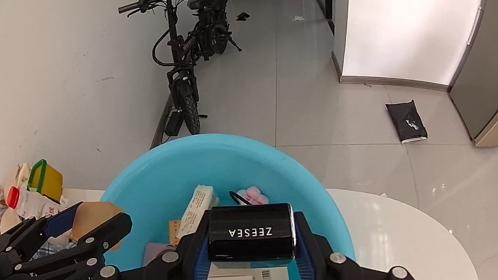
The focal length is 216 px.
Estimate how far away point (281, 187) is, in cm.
21.3
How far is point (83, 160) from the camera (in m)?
0.772
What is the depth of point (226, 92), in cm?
147.7
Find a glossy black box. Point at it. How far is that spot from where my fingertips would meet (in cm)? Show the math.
Where the fingertips would meet: pixel (252, 220), depth ~ 12.9 cm
Glossy black box: pixel (249, 234), depth ~ 9.4 cm
Ahead = object depth - fingertip depth = 9.4 - 12.9 = -3.5 cm
Right of the fingertips ~ -0.2 cm
Down from the fingertips ~ -0.3 cm
Total distance = sqrt(ahead**2 + right**2 + down**2) = sqrt((-3.5)**2 + (-0.2)**2 + (-0.3)**2) = 3.5 cm
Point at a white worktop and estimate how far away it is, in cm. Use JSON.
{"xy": [410, 242], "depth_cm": 23.4}
